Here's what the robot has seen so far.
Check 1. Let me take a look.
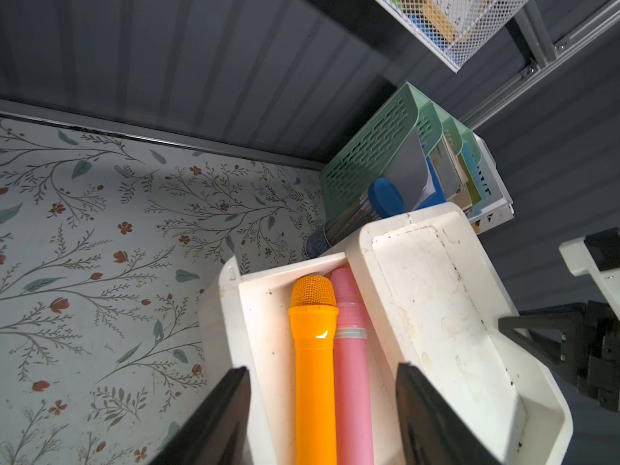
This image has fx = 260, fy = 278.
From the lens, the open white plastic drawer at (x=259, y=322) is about 25.0 centimetres away.
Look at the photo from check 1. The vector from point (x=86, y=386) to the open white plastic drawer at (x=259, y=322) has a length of 20.6 centimetres.
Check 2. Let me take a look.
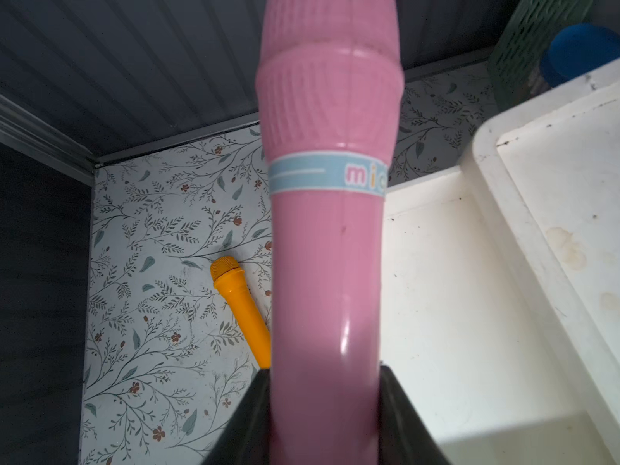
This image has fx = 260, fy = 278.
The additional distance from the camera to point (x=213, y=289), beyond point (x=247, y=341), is 6.0 centimetres.
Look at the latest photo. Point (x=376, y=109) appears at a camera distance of 6.7 centimetres.
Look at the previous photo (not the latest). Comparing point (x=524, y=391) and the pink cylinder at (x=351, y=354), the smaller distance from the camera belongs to the pink cylinder at (x=351, y=354).
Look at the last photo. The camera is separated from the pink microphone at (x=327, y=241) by 6.7 centimetres.
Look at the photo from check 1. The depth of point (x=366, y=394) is 24.1 centimetres.
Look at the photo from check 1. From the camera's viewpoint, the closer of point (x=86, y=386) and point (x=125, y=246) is point (x=86, y=386).
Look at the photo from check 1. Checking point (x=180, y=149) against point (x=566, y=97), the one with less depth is point (x=180, y=149).
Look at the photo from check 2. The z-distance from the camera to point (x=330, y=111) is 6.4 centimetres.
